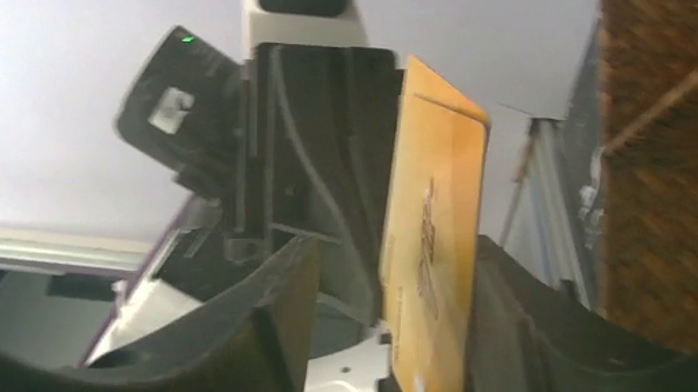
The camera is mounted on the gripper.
Question: Determine how far the end effector tips are from the tan credit card at pixel (438, 155). Measure in cm. Answer in a sentence.
Answer: From the fingertips, the distance to the tan credit card at pixel (438, 155) comes to 2.7 cm.

